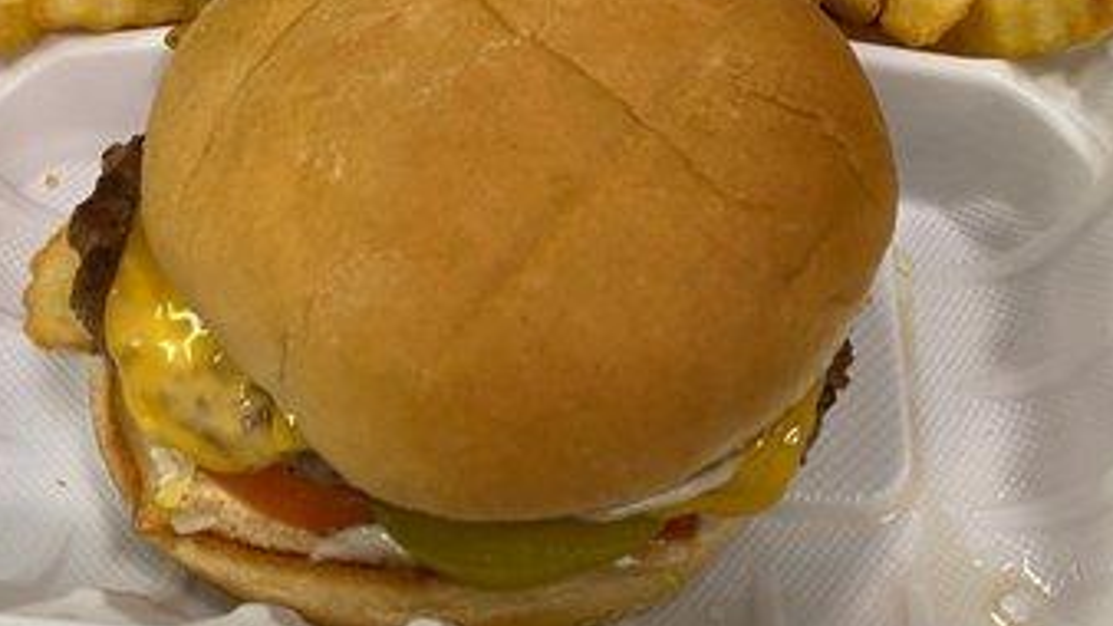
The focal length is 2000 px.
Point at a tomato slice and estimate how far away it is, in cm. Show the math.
Position in the image: (298, 499)
Endpoints: (209, 472), (370, 518)
Size in pixels = sqrt((370 - 209)**2 + (518 - 472)**2) = 167 px
True size ~ 2.4 cm
Depth = focal length * true size / size in pixels = 2000 * 2.4 / 167 = 28.7 cm
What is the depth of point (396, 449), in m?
0.258
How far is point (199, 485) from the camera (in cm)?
28.8
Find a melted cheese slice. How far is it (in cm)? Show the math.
Position in the image: (186, 377)
Endpoints: (113, 281), (255, 469)
Size in pixels = sqrt((255 - 113)**2 + (469 - 281)**2) = 236 px
True size ~ 3.3 cm
Depth = focal length * true size / size in pixels = 2000 * 3.3 / 236 = 28.0 cm
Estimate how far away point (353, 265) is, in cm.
25.7
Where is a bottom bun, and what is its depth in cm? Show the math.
Position in the image: (403, 588)
Endpoints: (139, 522), (679, 588)
Size in pixels = sqrt((679 - 139)**2 + (588 - 522)**2) = 544 px
True size ~ 7.8 cm
Depth = focal length * true size / size in pixels = 2000 * 7.8 / 544 = 28.7 cm
